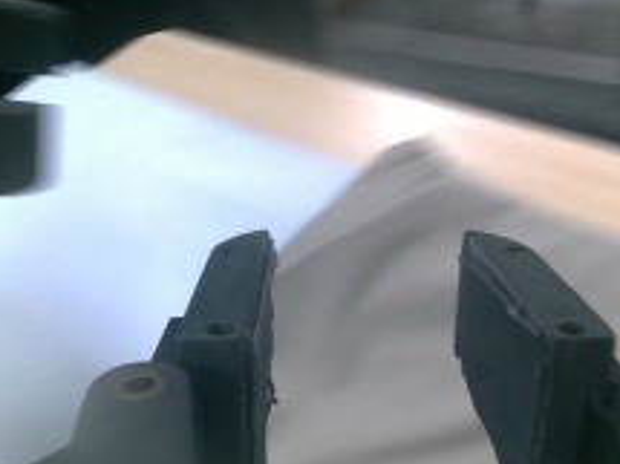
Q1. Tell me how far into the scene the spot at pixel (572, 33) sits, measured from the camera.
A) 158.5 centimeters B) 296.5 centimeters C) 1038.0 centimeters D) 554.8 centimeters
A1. A

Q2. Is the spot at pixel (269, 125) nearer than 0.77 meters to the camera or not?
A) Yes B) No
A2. A

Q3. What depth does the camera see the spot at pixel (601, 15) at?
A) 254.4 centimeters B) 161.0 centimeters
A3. B

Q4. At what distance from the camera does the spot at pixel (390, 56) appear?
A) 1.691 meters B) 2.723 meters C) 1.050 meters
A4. A

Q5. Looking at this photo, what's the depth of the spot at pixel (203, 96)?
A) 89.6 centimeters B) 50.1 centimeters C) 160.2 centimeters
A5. B

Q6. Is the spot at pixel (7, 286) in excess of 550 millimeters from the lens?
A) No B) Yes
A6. A

